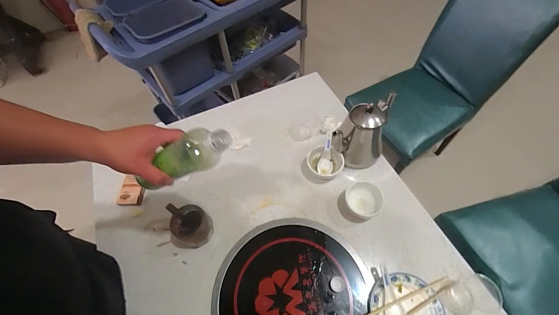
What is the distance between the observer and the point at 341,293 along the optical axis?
56.0 cm

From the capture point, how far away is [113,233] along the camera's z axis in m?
0.643

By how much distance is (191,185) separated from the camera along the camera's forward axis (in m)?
0.713

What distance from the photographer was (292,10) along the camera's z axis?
4.280 ft

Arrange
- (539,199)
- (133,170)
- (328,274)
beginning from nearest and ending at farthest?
(133,170) < (328,274) < (539,199)

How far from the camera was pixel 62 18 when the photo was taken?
199.3 centimetres

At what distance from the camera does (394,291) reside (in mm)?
550

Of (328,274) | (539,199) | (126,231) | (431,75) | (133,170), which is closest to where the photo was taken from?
(133,170)

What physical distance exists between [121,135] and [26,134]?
107mm

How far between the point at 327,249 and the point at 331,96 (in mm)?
477

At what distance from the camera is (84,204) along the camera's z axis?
67.7cm

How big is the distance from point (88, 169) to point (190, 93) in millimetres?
563

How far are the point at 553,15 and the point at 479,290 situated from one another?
0.946m

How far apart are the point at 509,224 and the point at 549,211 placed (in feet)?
0.472

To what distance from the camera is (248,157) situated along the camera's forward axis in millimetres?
763

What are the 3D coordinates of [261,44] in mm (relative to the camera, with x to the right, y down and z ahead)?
(-93, -598, 1343)

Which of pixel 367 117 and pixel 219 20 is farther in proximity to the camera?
pixel 219 20

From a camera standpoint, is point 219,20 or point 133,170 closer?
point 133,170

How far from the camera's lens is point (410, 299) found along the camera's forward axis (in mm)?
542

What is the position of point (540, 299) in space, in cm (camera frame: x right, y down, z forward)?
(78.7, 42.7, 76.5)

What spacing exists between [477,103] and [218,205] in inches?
49.73

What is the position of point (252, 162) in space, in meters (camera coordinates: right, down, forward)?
(-0.080, 0.015, 0.753)

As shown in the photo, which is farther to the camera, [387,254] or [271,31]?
[271,31]
